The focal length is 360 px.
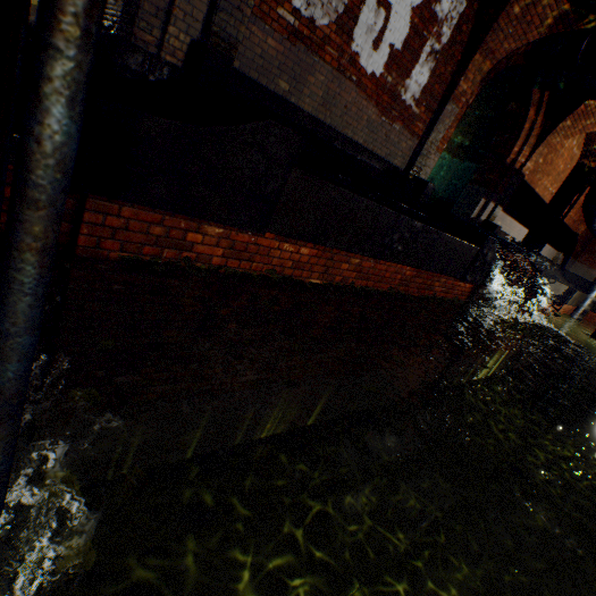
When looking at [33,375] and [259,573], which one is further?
[259,573]

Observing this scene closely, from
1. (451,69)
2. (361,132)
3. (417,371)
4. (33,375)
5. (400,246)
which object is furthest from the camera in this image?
(417,371)

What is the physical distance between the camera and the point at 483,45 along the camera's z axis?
6.87 m

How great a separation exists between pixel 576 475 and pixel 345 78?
13.1m

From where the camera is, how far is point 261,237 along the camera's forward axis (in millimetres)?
3818

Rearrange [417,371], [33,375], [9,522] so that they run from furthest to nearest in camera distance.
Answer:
1. [417,371]
2. [9,522]
3. [33,375]

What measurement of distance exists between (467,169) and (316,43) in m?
8.48

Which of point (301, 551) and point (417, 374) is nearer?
point (301, 551)

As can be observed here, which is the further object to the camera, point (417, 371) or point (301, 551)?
point (417, 371)

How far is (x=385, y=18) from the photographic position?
5779 mm

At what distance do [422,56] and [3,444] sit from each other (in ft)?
26.2

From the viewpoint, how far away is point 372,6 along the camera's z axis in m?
5.55

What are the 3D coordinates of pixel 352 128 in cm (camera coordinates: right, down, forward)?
(99, -305, 659)

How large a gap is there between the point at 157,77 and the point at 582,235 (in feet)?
75.2

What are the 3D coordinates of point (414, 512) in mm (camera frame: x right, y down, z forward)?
(2382, 4373, 7332)

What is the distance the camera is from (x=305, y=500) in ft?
20.1

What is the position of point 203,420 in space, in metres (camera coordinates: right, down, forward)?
(-1.29, 1.69, 4.98)

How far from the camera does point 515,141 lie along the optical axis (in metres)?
10.3

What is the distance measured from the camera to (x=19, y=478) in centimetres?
393

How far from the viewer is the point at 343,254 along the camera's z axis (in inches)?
188

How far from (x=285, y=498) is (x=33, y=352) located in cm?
597

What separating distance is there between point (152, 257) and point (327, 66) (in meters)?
4.39

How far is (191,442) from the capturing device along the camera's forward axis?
5084 mm
